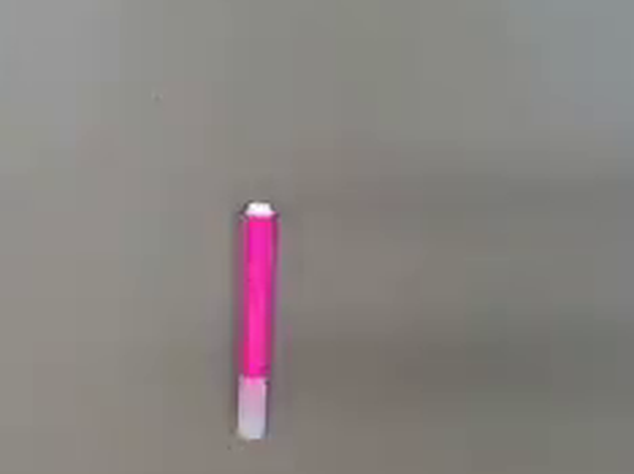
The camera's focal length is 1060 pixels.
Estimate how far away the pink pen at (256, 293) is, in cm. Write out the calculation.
True size ≈ 13.4 cm
Edge pixels: (252, 440), (260, 204)
Size in pixels = √((260 − 252)² + (440 − 204)²) = 236 px
Distance from the camera = focal length × true size / size in pixels = 1060 × 13.4 / 236 = 60.2 cm
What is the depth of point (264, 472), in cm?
61.2
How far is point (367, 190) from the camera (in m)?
0.579
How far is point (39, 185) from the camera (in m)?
0.578
